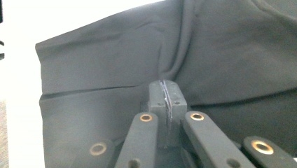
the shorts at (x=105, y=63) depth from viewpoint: 0.148 meters
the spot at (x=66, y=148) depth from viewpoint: 0.112 meters
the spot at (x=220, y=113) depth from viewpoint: 0.111 meters
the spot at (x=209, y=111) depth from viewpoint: 0.113 meters
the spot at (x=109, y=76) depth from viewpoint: 0.140 meters
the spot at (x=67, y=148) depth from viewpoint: 0.111 meters
